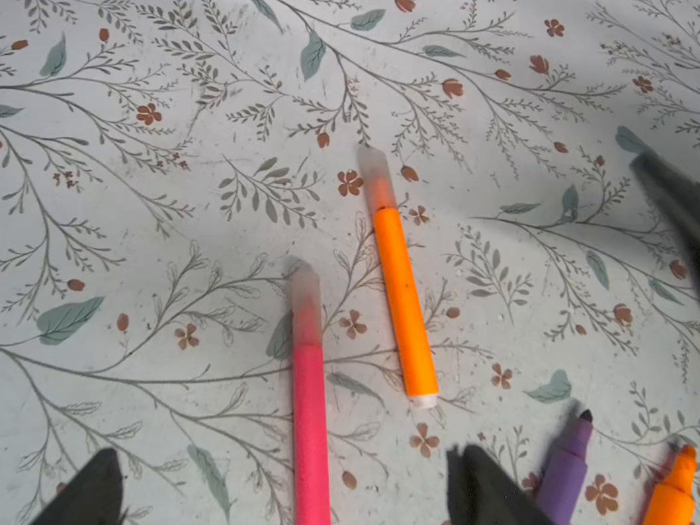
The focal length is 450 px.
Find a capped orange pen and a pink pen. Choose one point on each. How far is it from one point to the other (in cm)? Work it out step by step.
Capped orange pen: at (401, 295), depth ~ 23.7 cm
Pink pen: at (311, 440), depth ~ 20.7 cm
Offset in the image plane ~ 7.6 cm
Depth offset = 23.7 - 20.7 = 3.0 cm
Total distance = sqrt(offset in the image plane**2 + depth offset**2) = sqrt(7.6**2 + 3.0**2) = 8.2 cm
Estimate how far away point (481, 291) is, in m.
0.255
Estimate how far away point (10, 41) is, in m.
0.278
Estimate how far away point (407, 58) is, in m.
0.312
